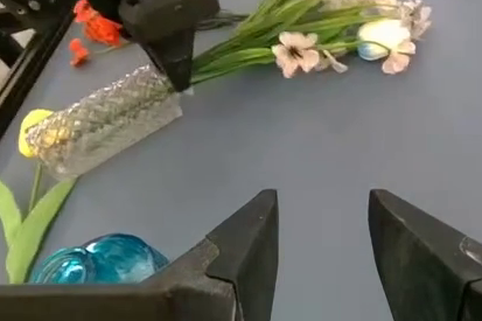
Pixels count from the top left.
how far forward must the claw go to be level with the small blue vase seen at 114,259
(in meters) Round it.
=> 0.05 m
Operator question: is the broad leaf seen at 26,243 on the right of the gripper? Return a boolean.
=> False
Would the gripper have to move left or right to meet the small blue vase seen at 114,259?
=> Left
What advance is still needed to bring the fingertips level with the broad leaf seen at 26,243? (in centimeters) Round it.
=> 15 cm
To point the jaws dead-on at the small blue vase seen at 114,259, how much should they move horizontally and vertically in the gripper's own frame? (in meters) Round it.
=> 0.09 m to the left, 0.06 m down
